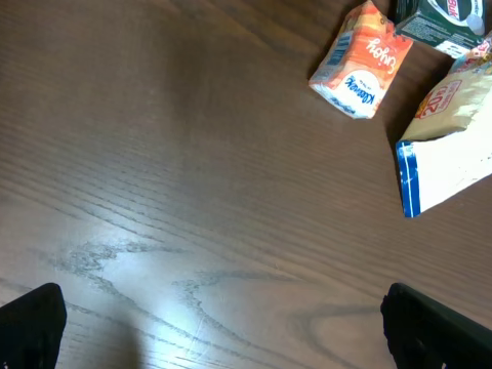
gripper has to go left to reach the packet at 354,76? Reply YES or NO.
NO.

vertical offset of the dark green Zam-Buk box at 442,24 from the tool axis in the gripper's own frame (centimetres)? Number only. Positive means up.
+7.2

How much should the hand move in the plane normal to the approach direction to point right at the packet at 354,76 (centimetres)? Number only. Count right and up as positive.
+9.8, +3.7

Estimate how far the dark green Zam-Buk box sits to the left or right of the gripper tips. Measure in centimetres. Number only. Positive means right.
+16.0

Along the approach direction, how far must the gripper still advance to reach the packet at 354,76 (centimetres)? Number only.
18.4

